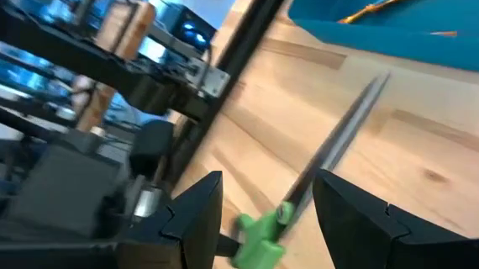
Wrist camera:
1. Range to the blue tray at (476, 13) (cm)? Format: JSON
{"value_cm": 26.6}
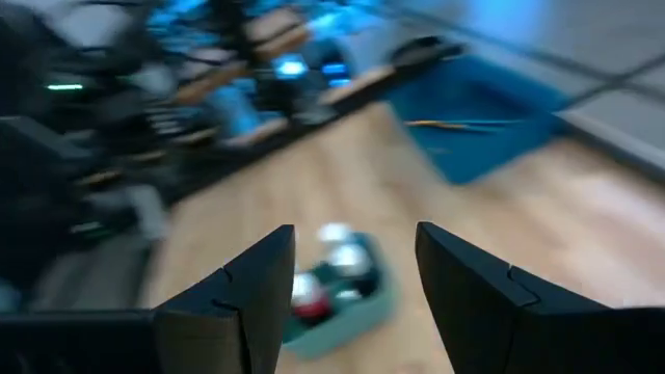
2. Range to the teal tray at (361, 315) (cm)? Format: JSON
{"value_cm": 36.2}
